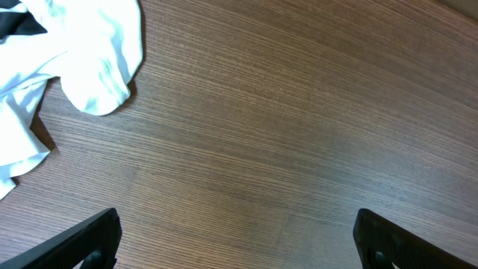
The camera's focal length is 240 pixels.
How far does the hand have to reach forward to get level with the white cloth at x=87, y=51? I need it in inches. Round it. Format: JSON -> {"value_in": 6}
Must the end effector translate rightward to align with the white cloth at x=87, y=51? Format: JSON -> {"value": false}
